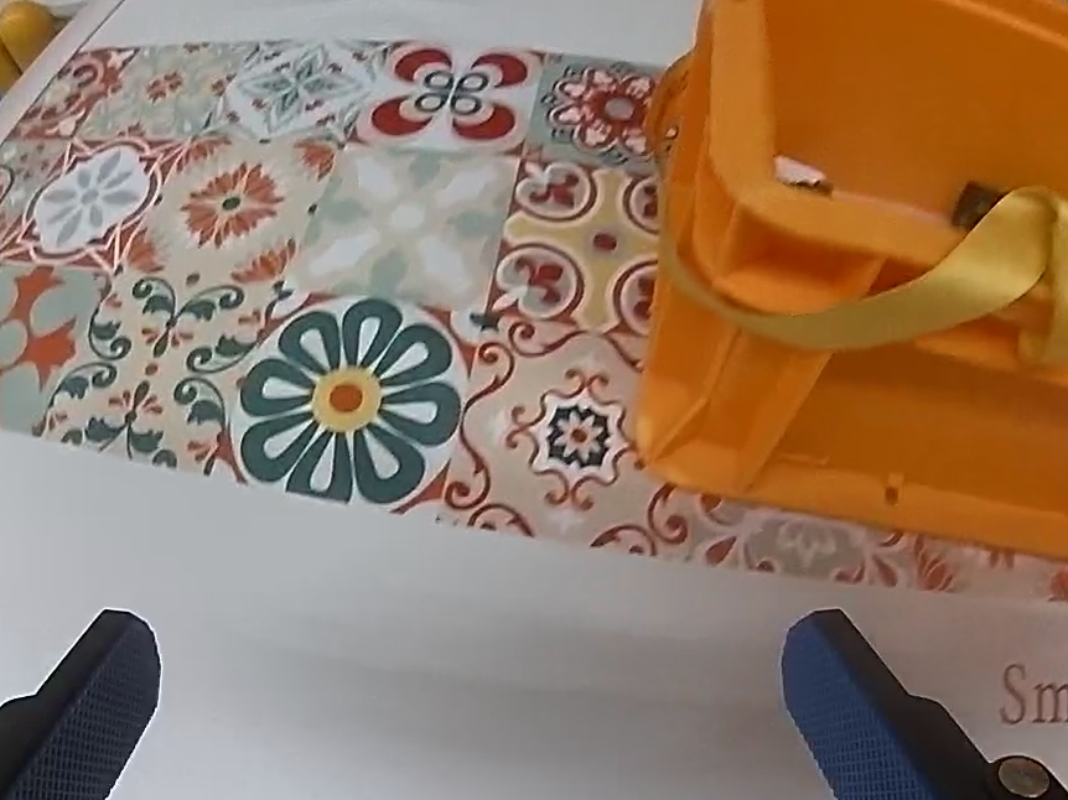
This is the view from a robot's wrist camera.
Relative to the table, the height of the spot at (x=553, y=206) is 0 millimeters.
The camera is 257 millimeters above the table.
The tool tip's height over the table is 127 millimeters.
